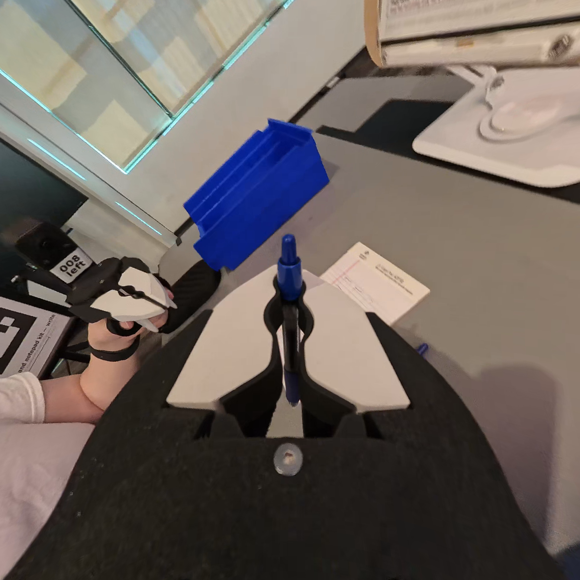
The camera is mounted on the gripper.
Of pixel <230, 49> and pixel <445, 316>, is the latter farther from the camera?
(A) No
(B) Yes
A
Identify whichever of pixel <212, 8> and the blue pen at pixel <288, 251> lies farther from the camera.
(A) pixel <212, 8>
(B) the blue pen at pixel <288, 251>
A
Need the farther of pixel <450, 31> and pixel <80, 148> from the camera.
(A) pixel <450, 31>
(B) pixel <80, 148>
B
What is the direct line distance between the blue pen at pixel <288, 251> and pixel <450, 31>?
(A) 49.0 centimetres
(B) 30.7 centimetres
B
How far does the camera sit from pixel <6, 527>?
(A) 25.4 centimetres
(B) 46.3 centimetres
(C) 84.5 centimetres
A
